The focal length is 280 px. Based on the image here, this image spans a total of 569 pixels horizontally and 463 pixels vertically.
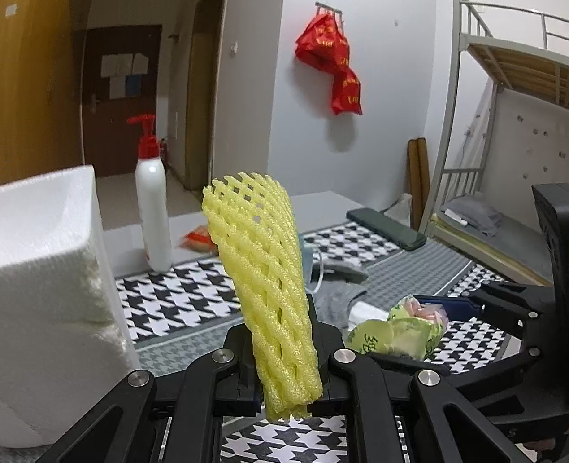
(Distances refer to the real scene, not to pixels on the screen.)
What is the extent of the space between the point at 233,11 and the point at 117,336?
209.8 cm

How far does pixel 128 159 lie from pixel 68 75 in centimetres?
162.9

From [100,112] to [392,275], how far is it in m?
3.784

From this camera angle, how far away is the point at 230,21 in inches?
59.80

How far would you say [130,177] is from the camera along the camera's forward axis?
10.311 ft

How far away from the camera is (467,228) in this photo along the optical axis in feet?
4.230

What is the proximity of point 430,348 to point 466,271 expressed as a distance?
35.6cm

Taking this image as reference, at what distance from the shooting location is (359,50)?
142.8 centimetres

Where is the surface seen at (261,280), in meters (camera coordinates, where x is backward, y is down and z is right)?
(-0.085, 0.015, -0.007)

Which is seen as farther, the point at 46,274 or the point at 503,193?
the point at 503,193

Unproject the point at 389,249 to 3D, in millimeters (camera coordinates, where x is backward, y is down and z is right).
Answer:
(-462, 31, 185)

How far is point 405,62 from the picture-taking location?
1.697 meters

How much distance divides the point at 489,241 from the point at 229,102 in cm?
181.4

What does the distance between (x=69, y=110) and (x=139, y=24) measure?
63.34 inches

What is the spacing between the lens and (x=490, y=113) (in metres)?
1.602

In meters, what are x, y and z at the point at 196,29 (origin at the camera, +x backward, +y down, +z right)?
(-2.071, -1.974, -0.856)

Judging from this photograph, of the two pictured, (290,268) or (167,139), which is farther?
(167,139)

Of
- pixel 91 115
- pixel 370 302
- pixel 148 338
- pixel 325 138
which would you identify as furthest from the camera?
pixel 91 115

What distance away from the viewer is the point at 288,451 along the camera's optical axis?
0.520 feet

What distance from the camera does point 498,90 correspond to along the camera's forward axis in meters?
1.476

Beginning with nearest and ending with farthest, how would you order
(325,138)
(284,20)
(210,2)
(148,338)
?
(148,338), (284,20), (325,138), (210,2)

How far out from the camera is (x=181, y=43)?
2.463 m

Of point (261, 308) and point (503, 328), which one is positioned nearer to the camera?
point (261, 308)
